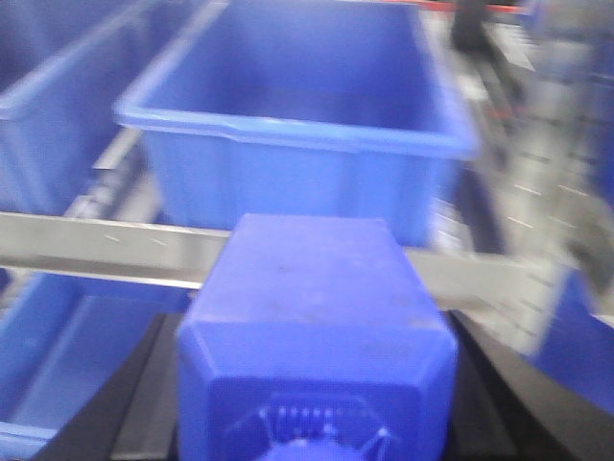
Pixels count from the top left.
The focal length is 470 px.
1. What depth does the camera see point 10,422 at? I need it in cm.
86.7 cm
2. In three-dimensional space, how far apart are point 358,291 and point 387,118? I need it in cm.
79.6 cm
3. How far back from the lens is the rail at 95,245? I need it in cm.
59.7 cm
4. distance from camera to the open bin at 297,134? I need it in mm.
477 mm
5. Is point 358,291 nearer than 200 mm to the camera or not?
yes
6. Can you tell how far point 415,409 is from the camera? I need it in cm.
7.0 cm
